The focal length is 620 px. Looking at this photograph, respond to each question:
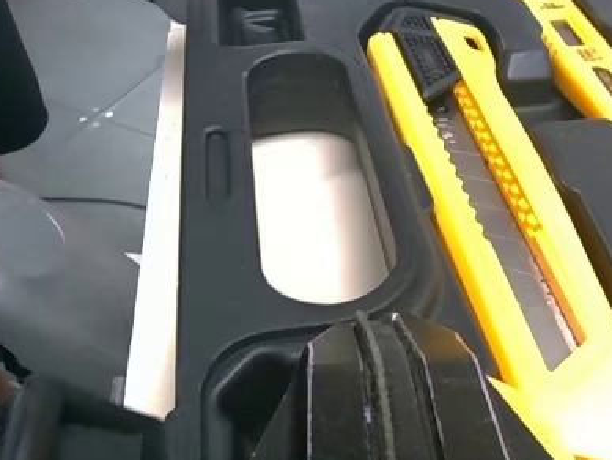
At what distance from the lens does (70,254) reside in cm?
35.5

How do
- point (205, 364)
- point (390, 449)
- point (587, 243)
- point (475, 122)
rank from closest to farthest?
point (390, 449) → point (205, 364) → point (587, 243) → point (475, 122)

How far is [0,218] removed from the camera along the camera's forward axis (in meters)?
0.335

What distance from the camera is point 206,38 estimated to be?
0.164 metres

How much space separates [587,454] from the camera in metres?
0.094

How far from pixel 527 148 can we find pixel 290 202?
0.186ft

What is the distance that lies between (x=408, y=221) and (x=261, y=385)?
45 millimetres

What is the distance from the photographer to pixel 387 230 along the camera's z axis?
0.127 meters

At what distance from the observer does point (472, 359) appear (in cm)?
7.6

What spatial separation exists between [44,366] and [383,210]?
0.277 meters

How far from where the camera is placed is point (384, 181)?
134mm

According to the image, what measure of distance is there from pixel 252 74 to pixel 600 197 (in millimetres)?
87

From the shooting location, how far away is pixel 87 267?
358 mm

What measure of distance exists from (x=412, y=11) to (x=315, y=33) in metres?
0.033

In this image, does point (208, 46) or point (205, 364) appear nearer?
point (205, 364)

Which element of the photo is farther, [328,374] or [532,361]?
[532,361]

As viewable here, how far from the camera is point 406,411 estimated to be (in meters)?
0.066

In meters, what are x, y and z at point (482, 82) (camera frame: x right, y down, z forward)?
(0.046, -0.038, 0.162)

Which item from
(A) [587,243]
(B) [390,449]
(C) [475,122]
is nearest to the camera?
(B) [390,449]

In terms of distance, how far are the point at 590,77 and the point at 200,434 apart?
0.439 feet

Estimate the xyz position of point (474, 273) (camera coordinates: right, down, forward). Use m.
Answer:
(0.033, 0.009, 0.119)

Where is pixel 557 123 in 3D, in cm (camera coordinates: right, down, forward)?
(5.9, -2.5, 14.3)
